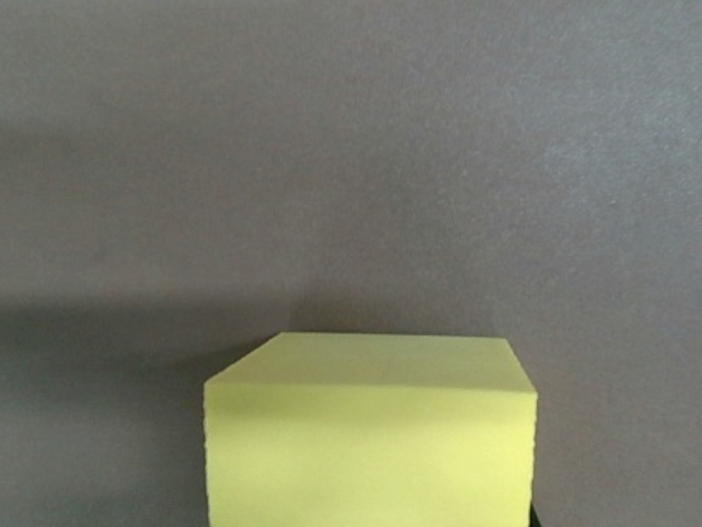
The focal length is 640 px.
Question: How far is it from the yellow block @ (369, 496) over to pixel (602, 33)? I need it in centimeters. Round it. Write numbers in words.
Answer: Fourteen centimetres

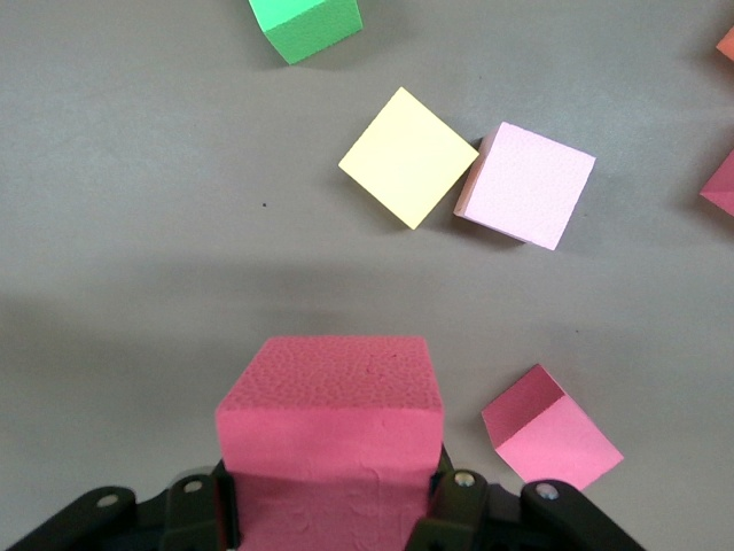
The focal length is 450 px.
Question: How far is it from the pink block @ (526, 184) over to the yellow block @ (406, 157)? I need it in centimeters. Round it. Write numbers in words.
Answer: Seven centimetres

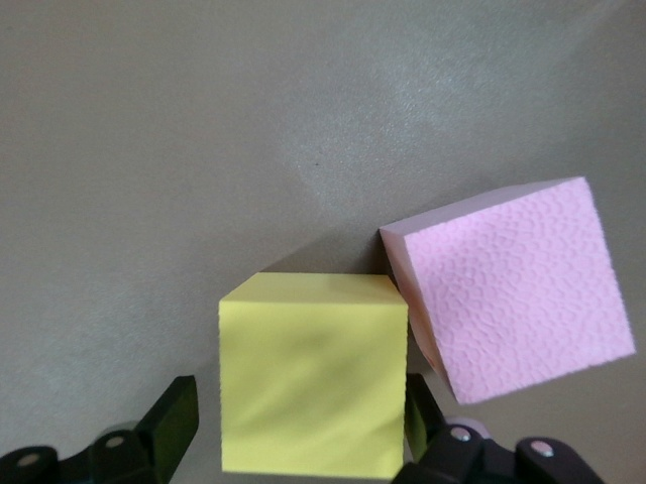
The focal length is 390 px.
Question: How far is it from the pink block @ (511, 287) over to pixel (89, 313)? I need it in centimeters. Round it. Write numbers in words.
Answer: Nineteen centimetres

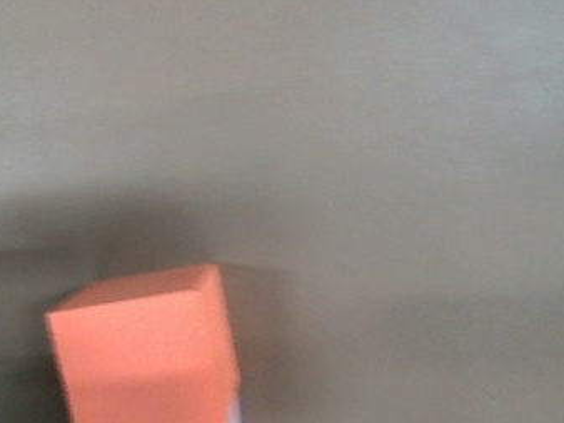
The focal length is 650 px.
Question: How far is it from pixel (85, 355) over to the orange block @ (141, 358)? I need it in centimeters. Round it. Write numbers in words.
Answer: Two centimetres

